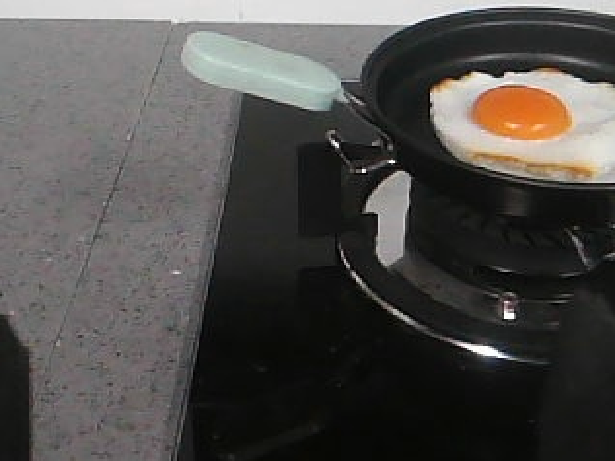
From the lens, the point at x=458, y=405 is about 0.378 m away.
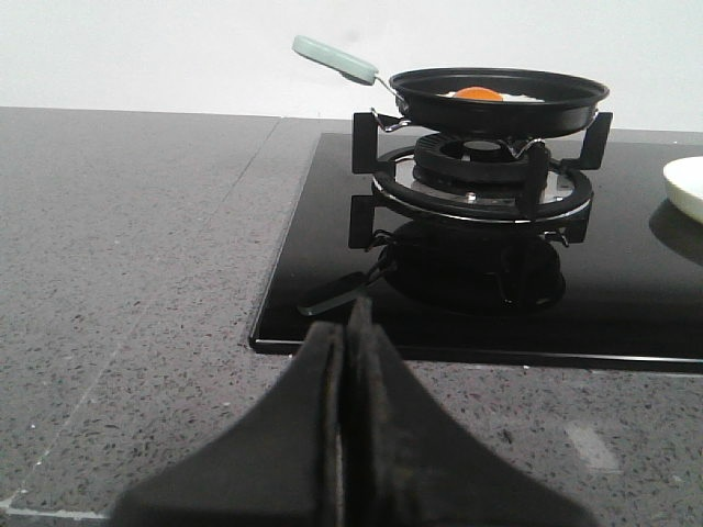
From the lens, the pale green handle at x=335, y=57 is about 0.380 m away.
